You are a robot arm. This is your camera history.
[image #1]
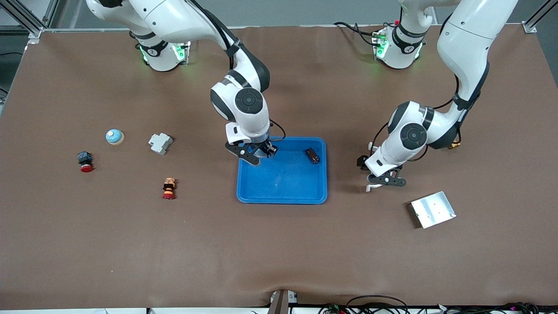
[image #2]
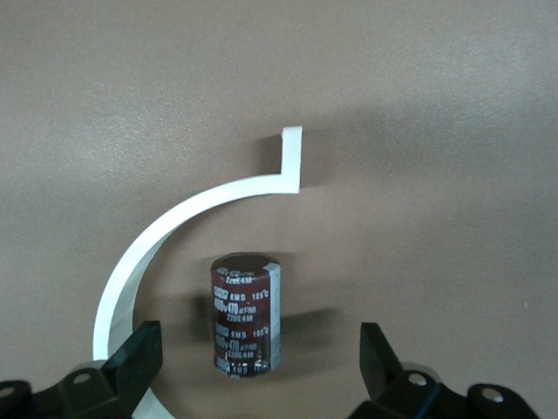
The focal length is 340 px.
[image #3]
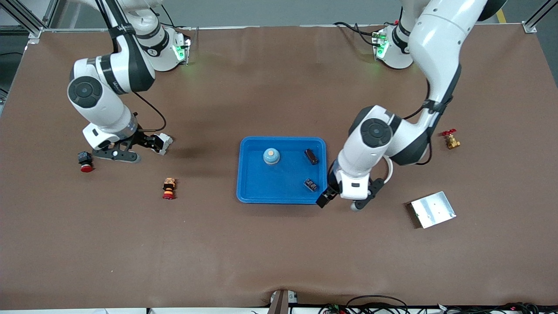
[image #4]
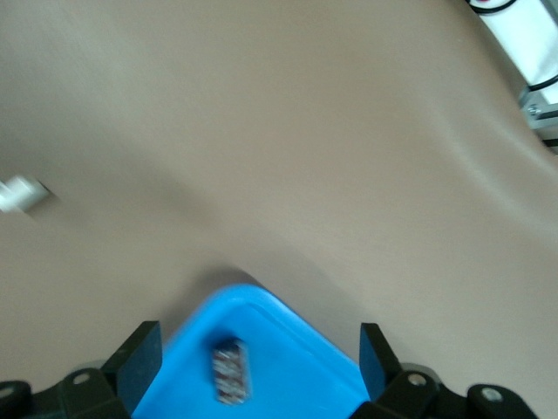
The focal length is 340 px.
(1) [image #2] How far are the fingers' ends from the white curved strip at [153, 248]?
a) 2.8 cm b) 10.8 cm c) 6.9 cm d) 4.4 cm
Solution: c
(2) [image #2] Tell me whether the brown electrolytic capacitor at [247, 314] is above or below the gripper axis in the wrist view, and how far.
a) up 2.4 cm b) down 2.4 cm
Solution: a
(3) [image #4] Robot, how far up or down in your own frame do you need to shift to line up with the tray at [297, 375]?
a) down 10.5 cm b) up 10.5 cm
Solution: a
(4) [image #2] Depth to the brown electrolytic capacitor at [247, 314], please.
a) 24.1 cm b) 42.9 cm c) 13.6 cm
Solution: c
